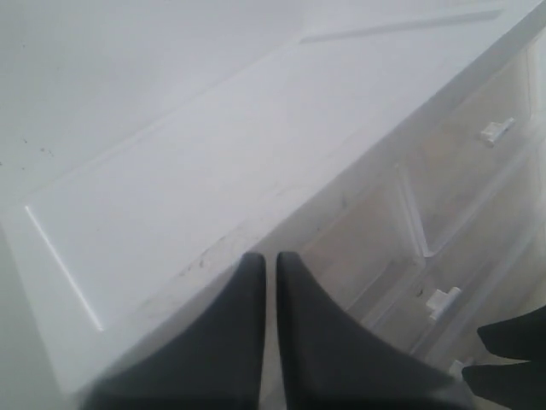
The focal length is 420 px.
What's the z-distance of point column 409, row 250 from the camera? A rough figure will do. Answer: 24 cm
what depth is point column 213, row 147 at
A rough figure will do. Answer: 29 cm
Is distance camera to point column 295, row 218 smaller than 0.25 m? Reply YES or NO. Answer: YES
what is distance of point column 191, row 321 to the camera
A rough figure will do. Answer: 15 cm
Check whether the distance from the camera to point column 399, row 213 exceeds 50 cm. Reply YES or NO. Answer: NO
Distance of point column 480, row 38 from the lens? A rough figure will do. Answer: 26 cm
